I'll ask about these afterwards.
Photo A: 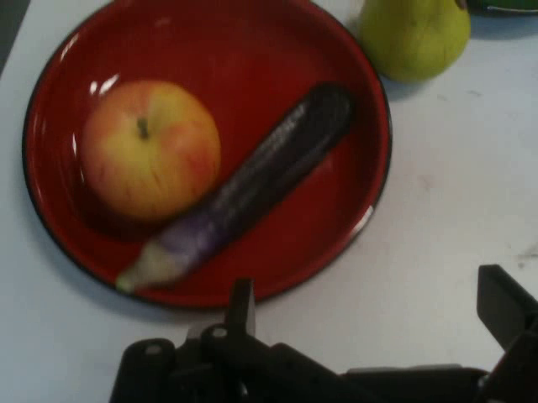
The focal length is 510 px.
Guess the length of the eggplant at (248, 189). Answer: 0.190 meters.
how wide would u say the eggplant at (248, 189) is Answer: 0.032 meters.
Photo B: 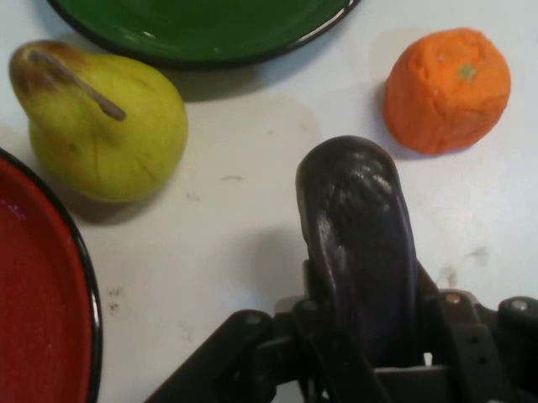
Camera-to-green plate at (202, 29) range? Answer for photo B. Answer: 0.304 meters.
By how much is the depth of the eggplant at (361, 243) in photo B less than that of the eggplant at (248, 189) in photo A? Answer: 0.165 meters.
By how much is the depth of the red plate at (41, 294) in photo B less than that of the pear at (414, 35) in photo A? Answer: 0.072 meters.
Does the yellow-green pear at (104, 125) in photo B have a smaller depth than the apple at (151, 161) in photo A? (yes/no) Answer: Yes.
